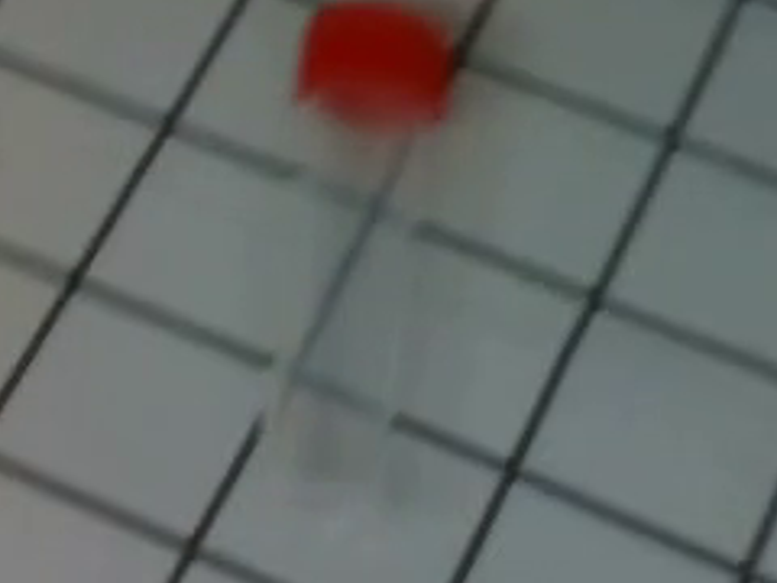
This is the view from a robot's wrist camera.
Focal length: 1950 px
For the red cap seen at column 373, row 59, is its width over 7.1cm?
No
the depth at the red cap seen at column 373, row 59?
41.1cm
